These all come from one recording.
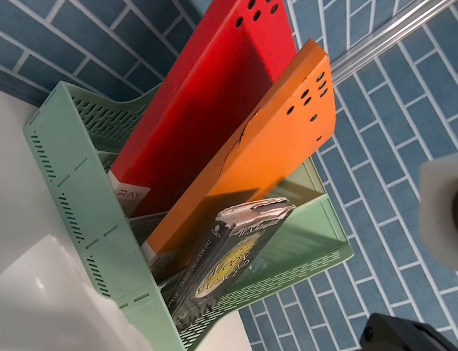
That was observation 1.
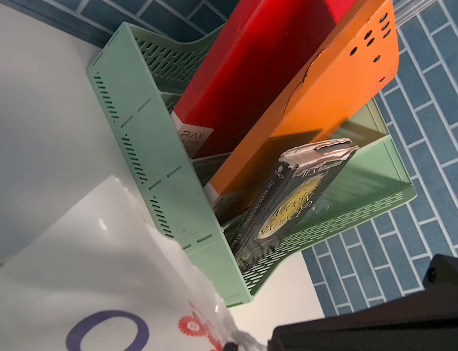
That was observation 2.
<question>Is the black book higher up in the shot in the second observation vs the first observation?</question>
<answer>yes</answer>
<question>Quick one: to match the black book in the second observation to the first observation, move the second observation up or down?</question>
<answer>down</answer>
